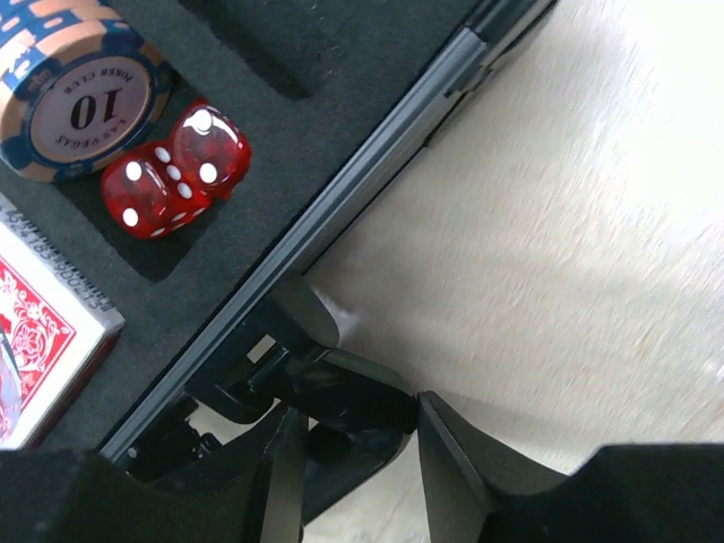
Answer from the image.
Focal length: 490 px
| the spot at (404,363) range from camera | 16 cm |
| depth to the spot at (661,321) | 13 cm |
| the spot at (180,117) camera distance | 10 cm |
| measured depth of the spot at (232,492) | 6 cm |
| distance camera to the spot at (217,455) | 9 cm |
